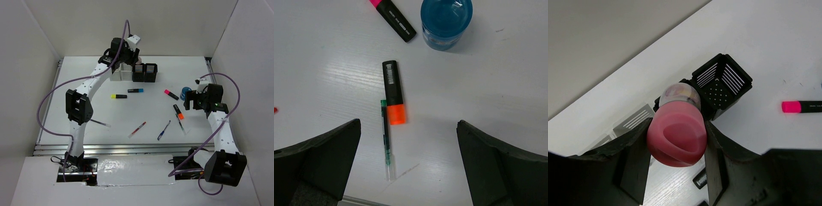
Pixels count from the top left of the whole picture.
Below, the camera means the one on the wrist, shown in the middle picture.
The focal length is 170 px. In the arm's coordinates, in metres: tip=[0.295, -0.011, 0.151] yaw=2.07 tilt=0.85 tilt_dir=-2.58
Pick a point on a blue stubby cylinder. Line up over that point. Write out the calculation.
Blue stubby cylinder: pixel (446, 19)
Spot straight below the gripper: (417, 111)
Gap right in the picture ≈ 0.039 m
Gap up in the picture ≈ 0.120 m
Picture right, in the arm's axes = (cos(yaw), sin(yaw)) = (cos(2.07), sin(2.07)) = (-0.479, 0.878)
Picture up, in the arm's axes = (-sin(yaw), cos(yaw)) = (-0.878, -0.479)
Move = gap right * picture right + gap up * picture up = 0.039 * (-0.479, 0.878) + 0.120 * (-0.878, -0.479) = (-0.124, -0.023) m
Goal = tip + move = (0.295, -0.011) + (-0.124, -0.023) = (0.171, -0.034) m
Length of the move = sqrt((-0.124)^2 + (-0.023)^2) = 0.126 m
Lined up before the move (within 0.02 m)? 0.126 >= 0.02, so no
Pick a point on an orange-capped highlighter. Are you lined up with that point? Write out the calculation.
Orange-capped highlighter: pixel (393, 92)
Spot straight below the gripper: (417, 111)
Gap right in the picture ≈ -0.039 m
Gap up in the picture ≈ 0.030 m
Picture right, in the arm's axes = (cos(yaw), sin(yaw)) = (cos(2.07), sin(2.07)) = (-0.479, 0.878)
Picture up, in the arm's axes = (-sin(yaw), cos(yaw)) = (-0.878, -0.479)
Move = gap right * picture right + gap up * picture up = -0.039 * (-0.479, 0.878) + 0.030 * (-0.878, -0.479) = (-0.008, -0.049) m
Goal = tip + move = (0.295, -0.011) + (-0.008, -0.049) = (0.287, -0.060) m
Length of the move = sqrt((-0.008)^2 + (-0.049)^2) = 0.050 m
Lined up (within 0.02 m)? 0.050 >= 0.02, so no
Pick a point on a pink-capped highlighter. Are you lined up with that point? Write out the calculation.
Pink-capped highlighter: pixel (394, 17)
Spot straight below the gripper: (417, 111)
Gap right in the picture ≈ -0.037 m
Gap up in the picture ≈ 0.149 m
Picture right, in the arm's axes = (cos(yaw), sin(yaw)) = (cos(2.07), sin(2.07)) = (-0.479, 0.878)
Picture up, in the arm's axes = (-sin(yaw), cos(yaw)) = (-0.878, -0.479)
Move = gap right * picture right + gap up * picture up = -0.037 * (-0.479, 0.878) + 0.149 * (-0.878, -0.479) = (-0.113, -0.104) m
Goal = tip + move = (0.295, -0.011) + (-0.113, -0.104) = (0.182, -0.115) m
Length of the move = sqrt((-0.113)^2 + (-0.104)^2) = 0.154 m
Lined up (within 0.02 m)? 0.154 >= 0.02, so no
